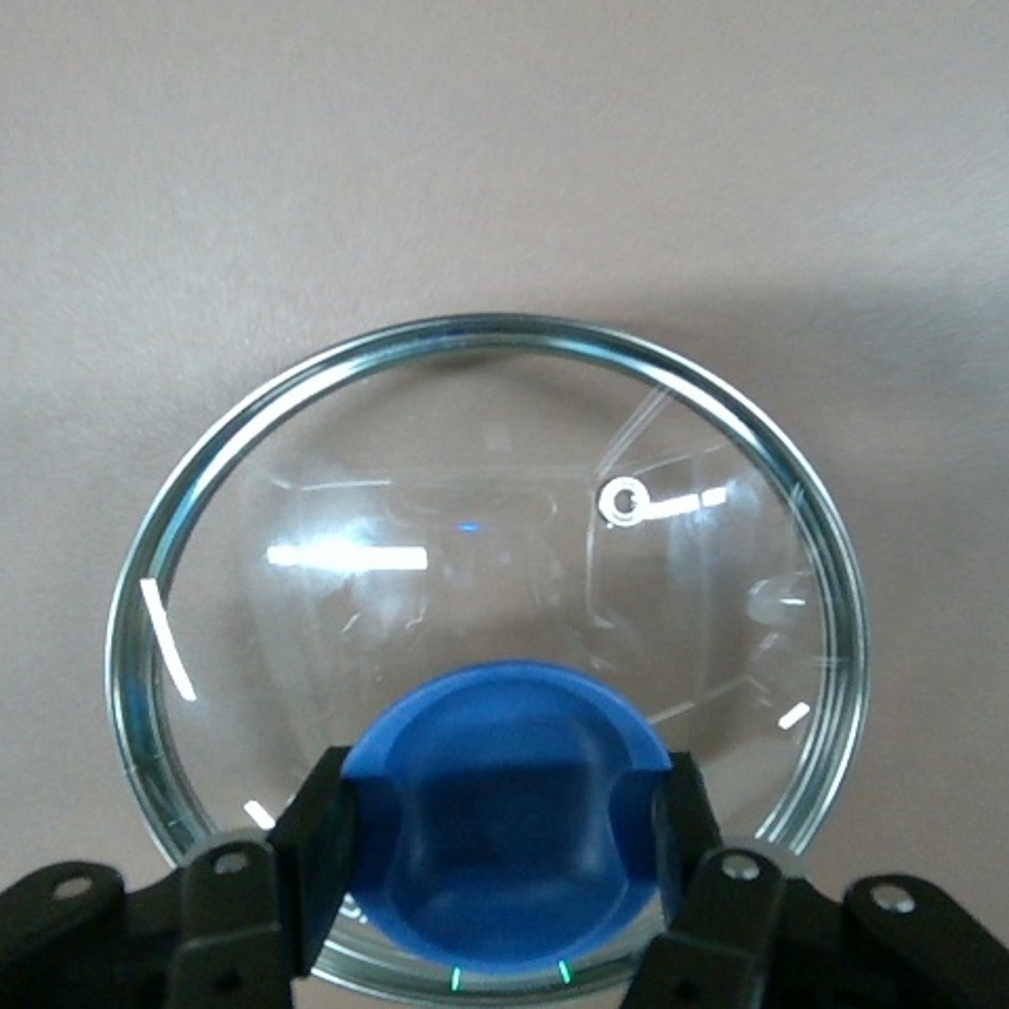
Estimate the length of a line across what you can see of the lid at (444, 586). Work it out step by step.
Real size: about 16.9 cm
Endpoints: (117, 592), (857, 579)
Size in the image = sqrt((857 - 117)^2 + (592 - 579)^2) = 740 px
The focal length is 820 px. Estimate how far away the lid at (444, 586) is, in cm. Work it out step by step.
Distance from the camera = focal length * real size / size in the image = 820 * 16.9 / 740 = 18.7 cm
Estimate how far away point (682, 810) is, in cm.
13.5
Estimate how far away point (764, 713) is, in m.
0.221
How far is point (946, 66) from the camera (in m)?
0.199
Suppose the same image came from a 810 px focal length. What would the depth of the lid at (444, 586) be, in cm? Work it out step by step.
Distance from the camera = focal length * real size / size in the image = 810 * 16.9 / 740 = 18.5 cm
